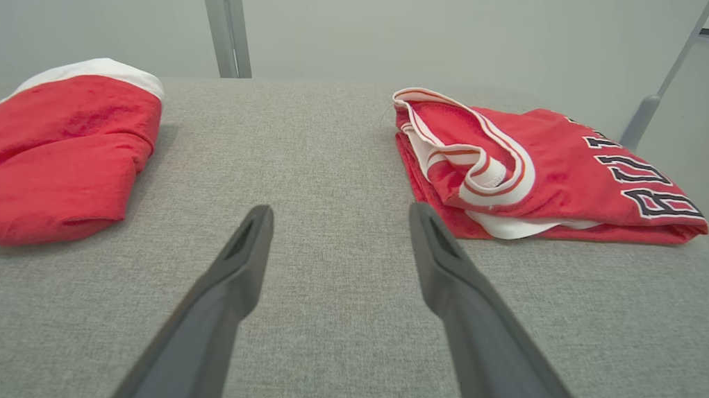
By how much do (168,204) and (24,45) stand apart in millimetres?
843

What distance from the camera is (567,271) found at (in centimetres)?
22.8

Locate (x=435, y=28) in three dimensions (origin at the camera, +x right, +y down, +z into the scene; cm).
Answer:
(17.1, -35.5, 71.4)

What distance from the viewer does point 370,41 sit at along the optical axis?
2.388 feet

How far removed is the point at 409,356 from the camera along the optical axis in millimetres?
182

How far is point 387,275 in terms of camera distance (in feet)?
0.699

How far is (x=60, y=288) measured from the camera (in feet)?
0.614

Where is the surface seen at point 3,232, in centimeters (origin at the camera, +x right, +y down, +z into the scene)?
(-20.9, 2.1, 18.4)

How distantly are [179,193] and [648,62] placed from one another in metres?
0.978

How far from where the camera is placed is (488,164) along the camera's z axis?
20.6 cm

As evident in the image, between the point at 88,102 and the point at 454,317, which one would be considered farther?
the point at 88,102

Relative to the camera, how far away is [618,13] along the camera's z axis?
697mm

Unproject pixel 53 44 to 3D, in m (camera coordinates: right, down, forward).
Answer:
(-0.678, -0.348, 0.694)

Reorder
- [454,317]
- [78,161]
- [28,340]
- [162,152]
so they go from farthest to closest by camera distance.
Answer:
[162,152], [78,161], [28,340], [454,317]

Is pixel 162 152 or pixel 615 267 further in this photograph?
pixel 162 152

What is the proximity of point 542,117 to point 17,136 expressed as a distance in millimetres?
426

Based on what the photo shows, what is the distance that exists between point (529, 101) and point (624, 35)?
48.5cm

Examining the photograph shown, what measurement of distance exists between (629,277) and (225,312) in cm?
26.0

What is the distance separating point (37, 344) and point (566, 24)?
3.030ft

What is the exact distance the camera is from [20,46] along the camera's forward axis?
691mm

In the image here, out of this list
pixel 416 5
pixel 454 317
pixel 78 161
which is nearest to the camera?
pixel 454 317

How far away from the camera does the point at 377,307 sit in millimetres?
198
